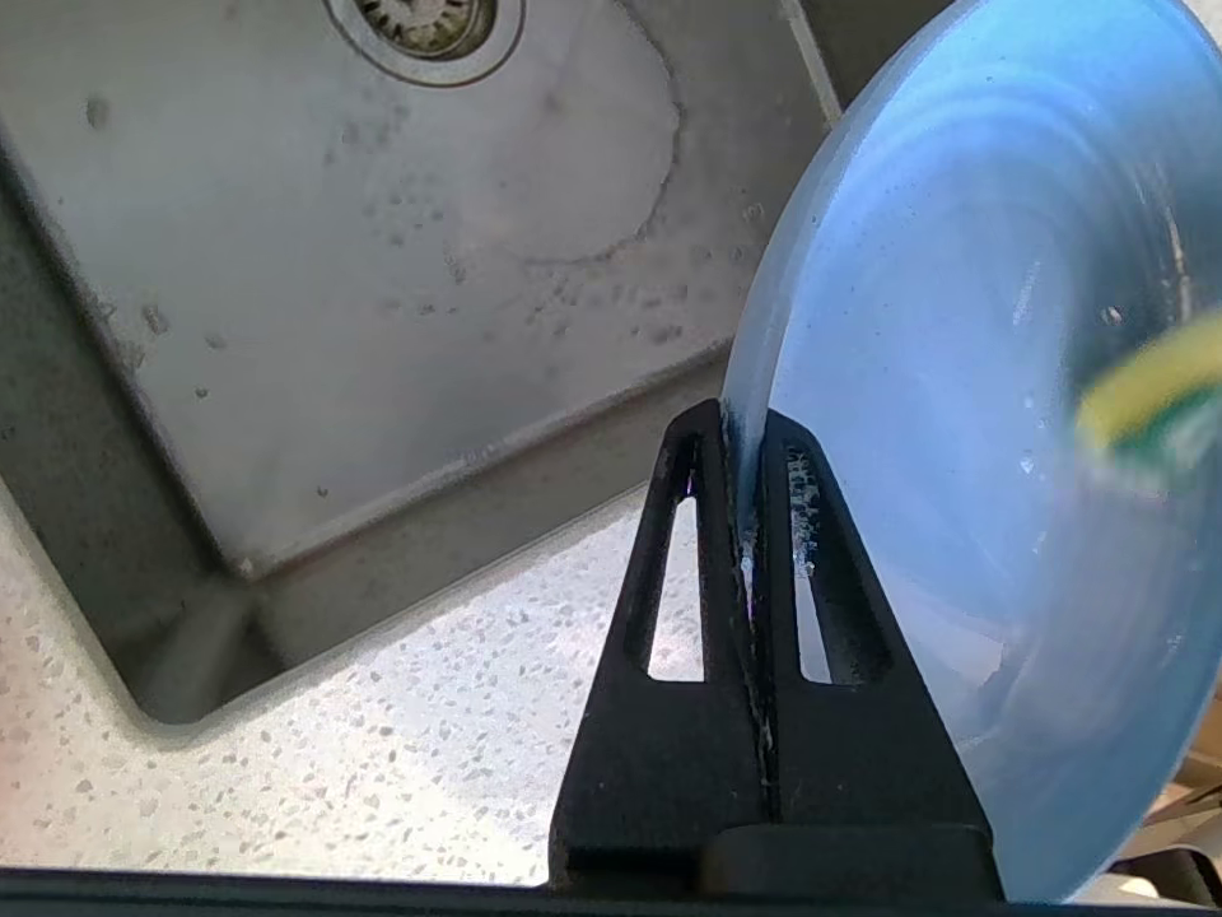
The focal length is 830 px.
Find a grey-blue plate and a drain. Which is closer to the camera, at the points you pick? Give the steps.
Grey-blue plate: pixel (1029, 214), depth ≈ 19.1 cm
Drain: pixel (439, 42), depth ≈ 48.8 cm
Comparison: 19.1 < 48.8
Closer: grey-blue plate
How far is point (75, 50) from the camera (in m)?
0.41
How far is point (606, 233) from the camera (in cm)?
52.7
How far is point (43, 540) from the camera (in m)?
0.25
